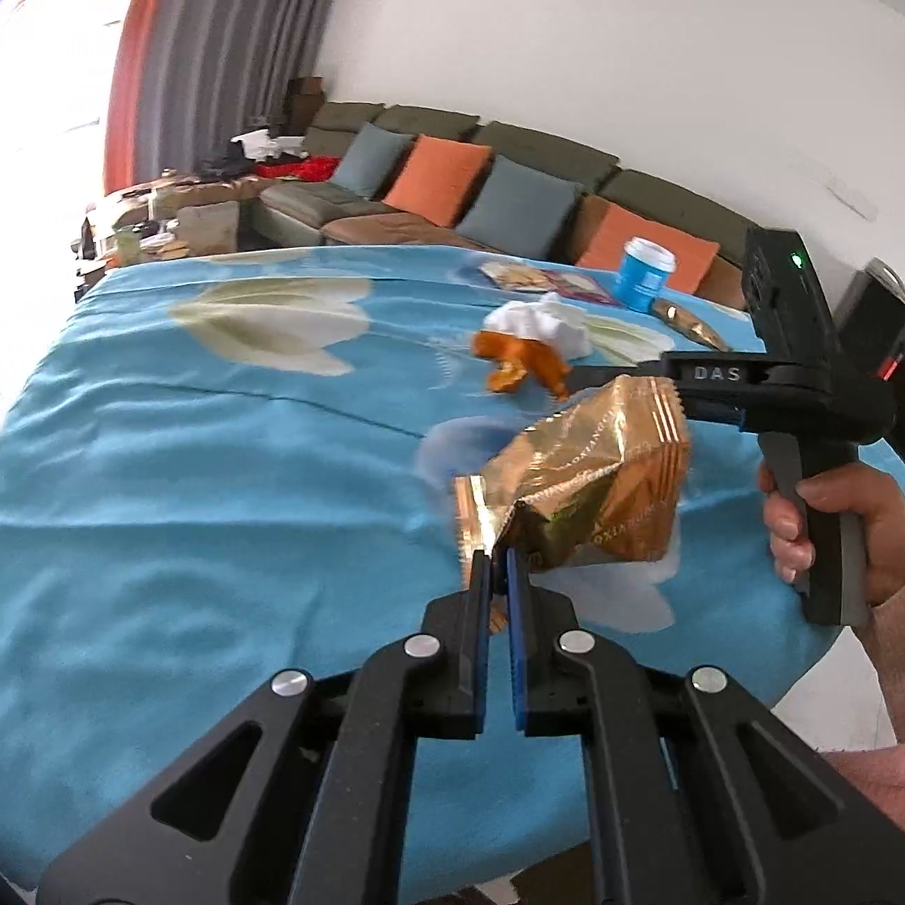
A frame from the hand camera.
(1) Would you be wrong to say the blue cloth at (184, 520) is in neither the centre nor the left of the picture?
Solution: yes
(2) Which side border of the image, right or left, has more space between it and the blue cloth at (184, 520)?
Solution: right
